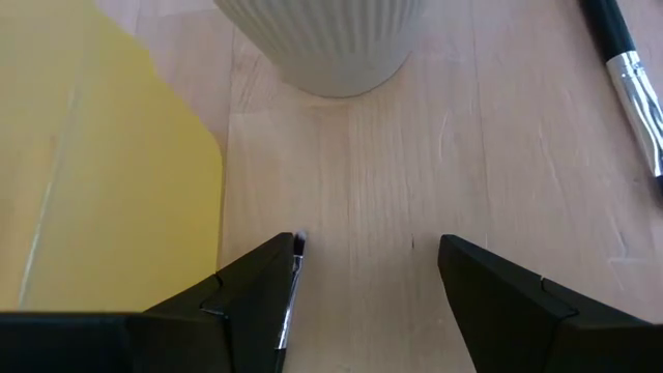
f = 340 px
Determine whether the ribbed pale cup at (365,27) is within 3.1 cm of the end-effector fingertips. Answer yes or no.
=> no
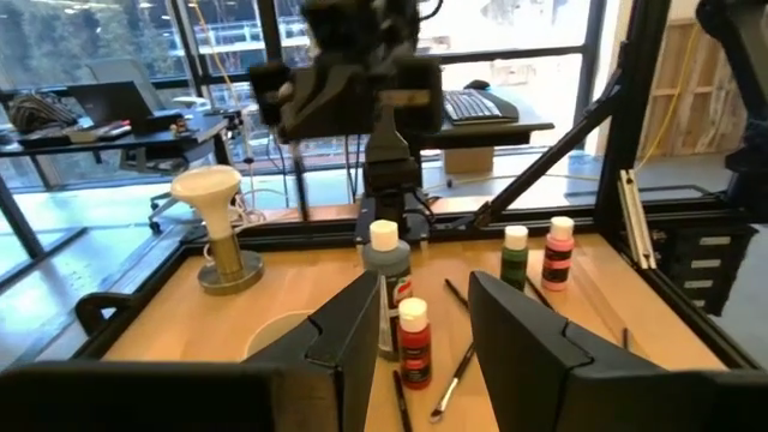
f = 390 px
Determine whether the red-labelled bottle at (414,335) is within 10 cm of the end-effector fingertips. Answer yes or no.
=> no
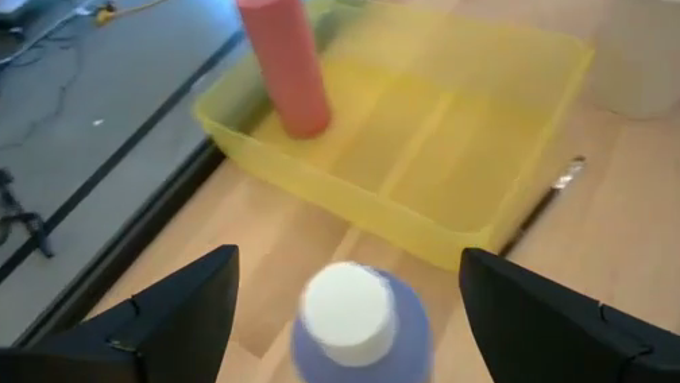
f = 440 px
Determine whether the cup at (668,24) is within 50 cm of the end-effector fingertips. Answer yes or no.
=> yes
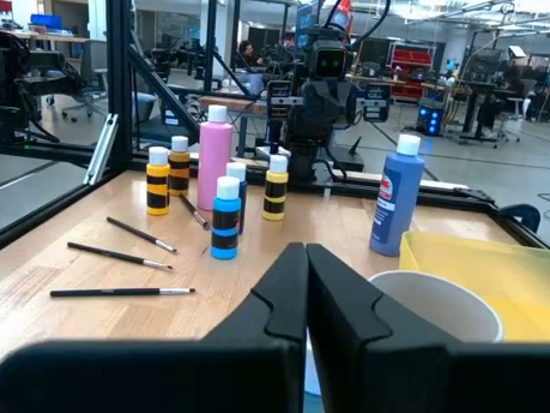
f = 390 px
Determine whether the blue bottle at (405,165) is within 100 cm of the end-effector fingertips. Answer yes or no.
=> yes
